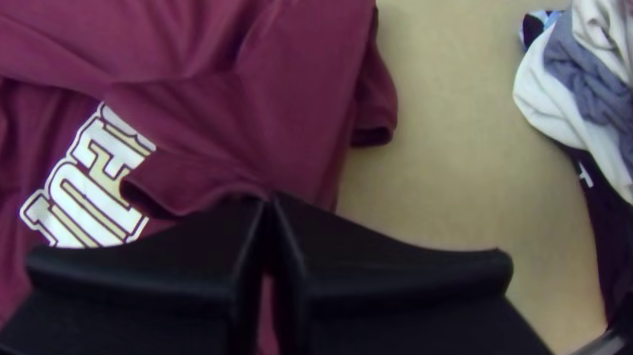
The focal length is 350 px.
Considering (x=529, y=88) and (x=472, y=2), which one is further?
(x=472, y=2)

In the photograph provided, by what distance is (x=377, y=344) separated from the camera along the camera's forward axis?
3.9 cm

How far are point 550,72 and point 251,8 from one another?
0.824 feet

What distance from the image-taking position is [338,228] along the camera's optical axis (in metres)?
0.068

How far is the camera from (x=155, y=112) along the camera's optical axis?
0.185 m

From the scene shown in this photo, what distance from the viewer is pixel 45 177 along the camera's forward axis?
8.21 inches

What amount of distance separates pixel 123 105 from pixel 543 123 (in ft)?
1.048

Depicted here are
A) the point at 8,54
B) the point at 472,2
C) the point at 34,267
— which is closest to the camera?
the point at 34,267

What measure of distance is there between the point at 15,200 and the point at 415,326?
29.2cm

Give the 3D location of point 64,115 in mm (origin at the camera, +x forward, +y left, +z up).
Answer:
(221, 202, 42)

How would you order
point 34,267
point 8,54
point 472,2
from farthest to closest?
point 472,2 > point 8,54 > point 34,267

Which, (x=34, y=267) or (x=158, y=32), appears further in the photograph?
(x=158, y=32)

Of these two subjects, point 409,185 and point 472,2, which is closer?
point 409,185

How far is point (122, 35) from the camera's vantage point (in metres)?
0.214

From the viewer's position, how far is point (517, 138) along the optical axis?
25.3cm

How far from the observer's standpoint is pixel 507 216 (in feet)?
0.774

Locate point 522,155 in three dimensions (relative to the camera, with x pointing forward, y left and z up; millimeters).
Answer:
(250, -172, 10)

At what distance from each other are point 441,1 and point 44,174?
1.259 ft

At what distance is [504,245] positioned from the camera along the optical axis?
0.230 metres

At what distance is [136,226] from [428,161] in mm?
209

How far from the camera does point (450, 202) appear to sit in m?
0.236

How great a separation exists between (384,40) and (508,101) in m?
0.123

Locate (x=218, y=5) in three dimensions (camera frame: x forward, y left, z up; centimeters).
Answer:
(23.5, 7.5, 13.2)
